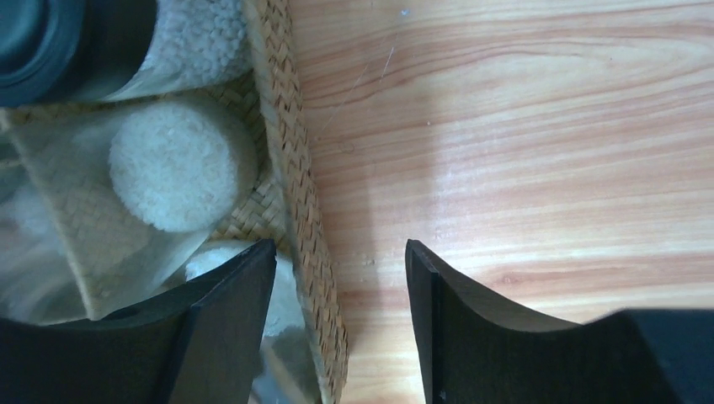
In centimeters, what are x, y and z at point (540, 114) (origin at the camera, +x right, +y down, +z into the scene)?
(9.2, -4.2, 17.7)

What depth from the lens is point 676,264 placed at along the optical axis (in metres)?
0.197

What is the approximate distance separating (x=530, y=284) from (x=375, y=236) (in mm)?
95

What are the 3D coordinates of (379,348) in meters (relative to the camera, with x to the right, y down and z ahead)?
(0.017, 0.098, 0.237)

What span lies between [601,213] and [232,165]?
0.190 metres

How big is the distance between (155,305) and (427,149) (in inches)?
5.69

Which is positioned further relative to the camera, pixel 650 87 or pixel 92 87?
pixel 650 87

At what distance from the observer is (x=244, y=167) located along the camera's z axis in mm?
169

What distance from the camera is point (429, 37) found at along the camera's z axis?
6.66 inches

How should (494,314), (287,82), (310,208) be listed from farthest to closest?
(310,208) > (287,82) > (494,314)

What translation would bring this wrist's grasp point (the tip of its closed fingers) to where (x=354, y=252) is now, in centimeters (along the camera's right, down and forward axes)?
(0.7, 1.2, 6.5)

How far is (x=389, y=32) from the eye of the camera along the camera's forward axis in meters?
0.170

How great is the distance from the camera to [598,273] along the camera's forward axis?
20.4cm

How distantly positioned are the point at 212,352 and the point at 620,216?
207 mm

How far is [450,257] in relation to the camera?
20.9 centimetres

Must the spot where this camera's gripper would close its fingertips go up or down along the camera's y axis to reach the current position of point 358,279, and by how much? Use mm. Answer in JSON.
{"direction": "down", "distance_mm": 28}

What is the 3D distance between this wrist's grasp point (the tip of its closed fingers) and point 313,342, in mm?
47

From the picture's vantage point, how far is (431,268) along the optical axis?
10.6cm

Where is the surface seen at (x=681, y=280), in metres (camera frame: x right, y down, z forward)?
(0.183, 0.045, 0.200)

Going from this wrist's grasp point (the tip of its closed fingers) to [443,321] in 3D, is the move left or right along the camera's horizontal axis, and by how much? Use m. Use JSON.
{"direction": "right", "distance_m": 0.027}

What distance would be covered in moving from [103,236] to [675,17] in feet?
0.889

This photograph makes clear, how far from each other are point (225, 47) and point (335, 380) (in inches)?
6.43

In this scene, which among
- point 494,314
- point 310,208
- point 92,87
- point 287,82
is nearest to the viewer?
point 494,314

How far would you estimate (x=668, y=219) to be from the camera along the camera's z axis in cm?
18.9

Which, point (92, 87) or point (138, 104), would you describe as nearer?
point (92, 87)

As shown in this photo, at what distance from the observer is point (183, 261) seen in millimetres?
191

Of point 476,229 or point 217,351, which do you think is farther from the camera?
point 476,229
